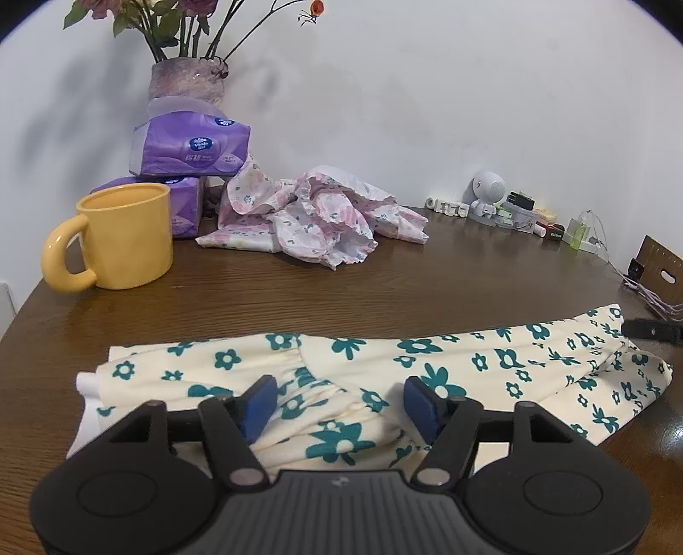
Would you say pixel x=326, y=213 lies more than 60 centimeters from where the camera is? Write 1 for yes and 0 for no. 0
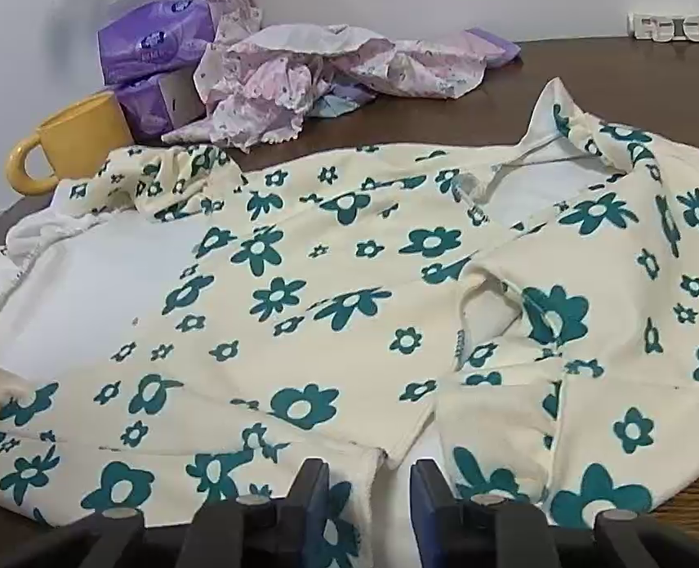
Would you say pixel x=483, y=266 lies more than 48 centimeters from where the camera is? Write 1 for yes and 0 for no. 0
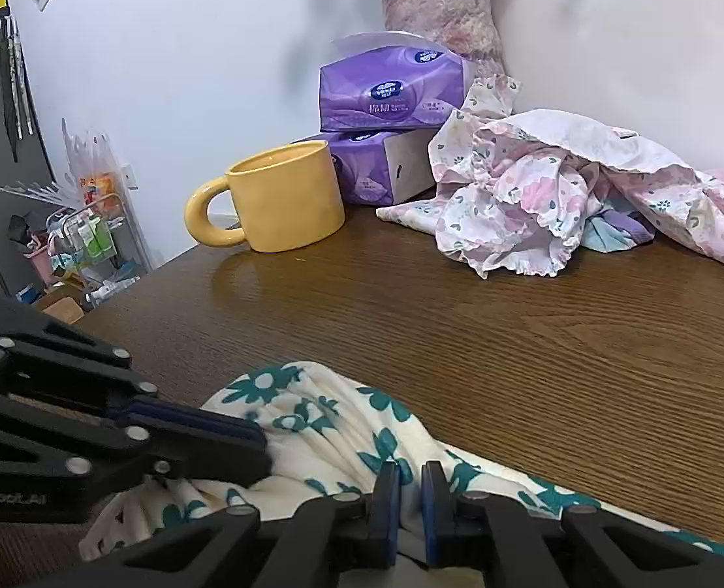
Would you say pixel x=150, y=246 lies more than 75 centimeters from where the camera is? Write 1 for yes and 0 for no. 1
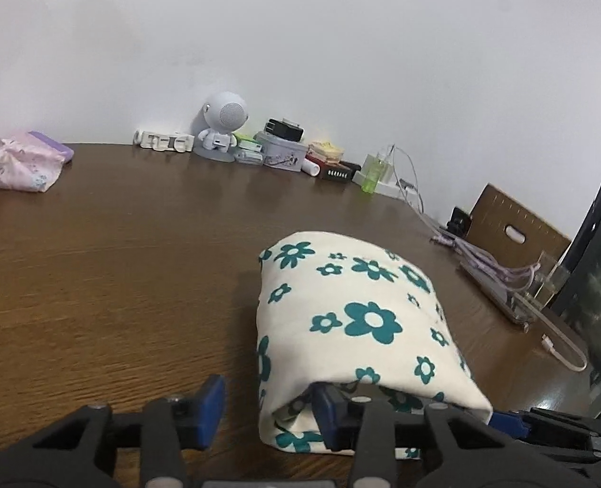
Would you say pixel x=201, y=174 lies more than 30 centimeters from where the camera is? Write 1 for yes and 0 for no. 1
